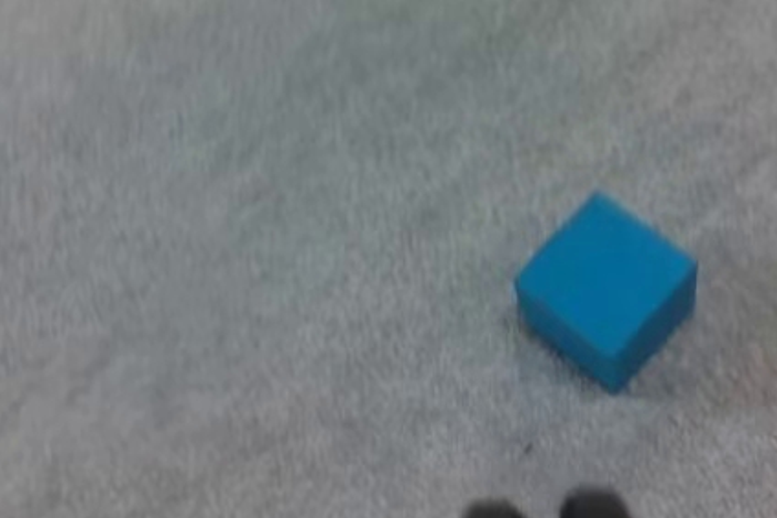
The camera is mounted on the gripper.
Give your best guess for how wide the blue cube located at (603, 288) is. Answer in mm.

That'd be about 43 mm.

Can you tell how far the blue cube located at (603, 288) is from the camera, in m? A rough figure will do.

Around 0.29 m.

